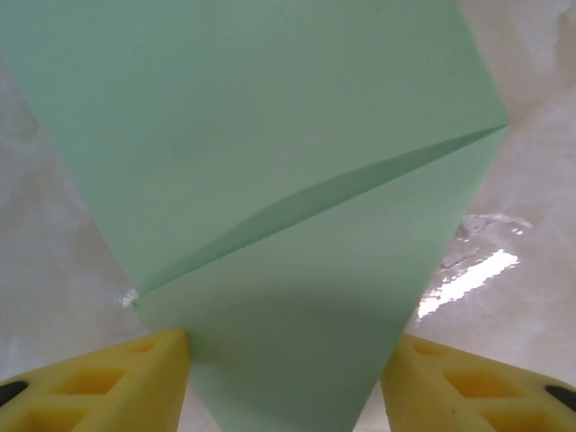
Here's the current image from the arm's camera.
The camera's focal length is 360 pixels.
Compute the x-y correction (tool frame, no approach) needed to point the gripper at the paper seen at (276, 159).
The offset is 0.002 metres left and 0.046 metres up.

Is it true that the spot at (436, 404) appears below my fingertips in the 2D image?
Yes.

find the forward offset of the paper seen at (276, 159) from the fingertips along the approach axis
Estimated 0.017 metres.

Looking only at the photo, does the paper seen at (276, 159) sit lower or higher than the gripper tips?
The paper seen at (276, 159) is higher in the photo.

